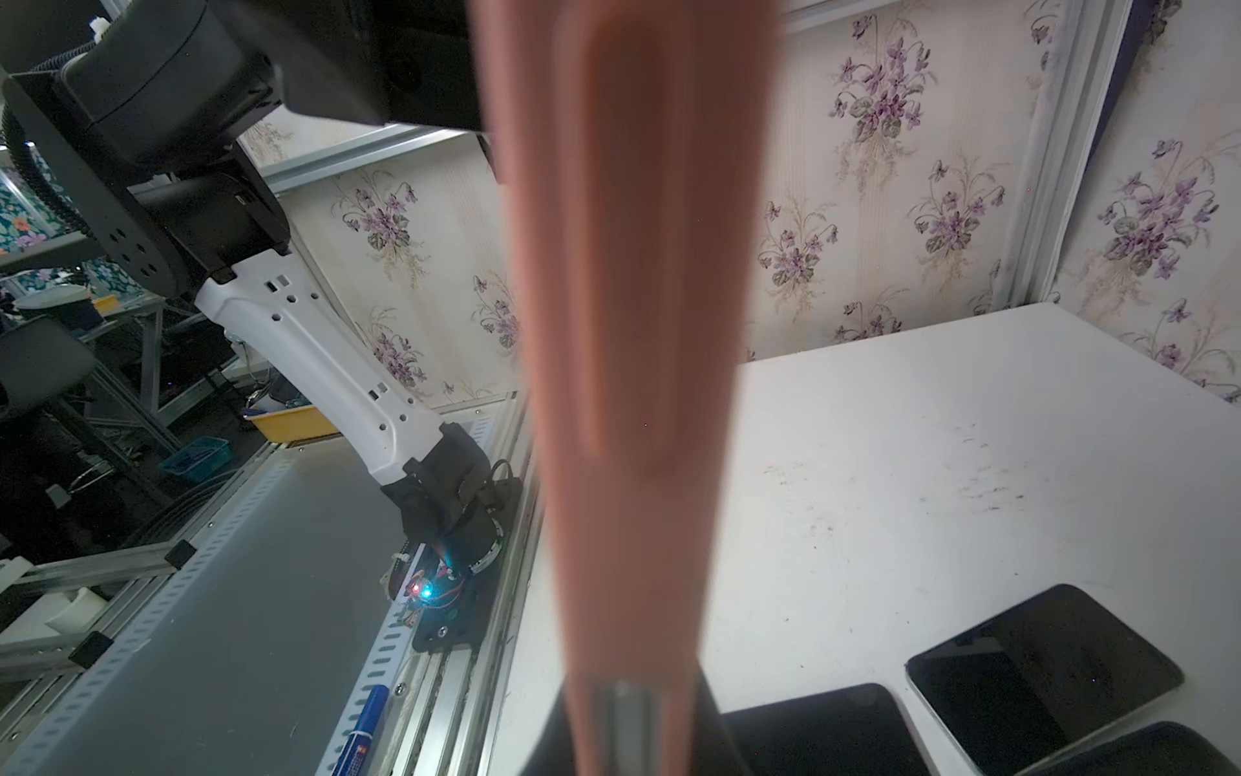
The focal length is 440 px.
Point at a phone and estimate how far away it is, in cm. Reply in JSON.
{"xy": [1049, 672], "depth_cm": 29.2}
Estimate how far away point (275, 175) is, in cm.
56.0
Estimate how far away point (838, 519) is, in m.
0.423
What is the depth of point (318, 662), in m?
0.439
